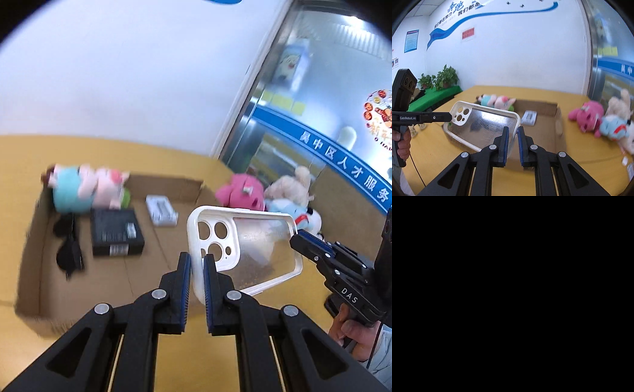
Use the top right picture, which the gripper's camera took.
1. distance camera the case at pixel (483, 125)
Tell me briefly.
Approximately 0.154 meters.
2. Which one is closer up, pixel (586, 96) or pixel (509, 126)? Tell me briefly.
Pixel (509, 126) is nearer the lens.
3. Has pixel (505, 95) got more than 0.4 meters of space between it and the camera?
Yes.
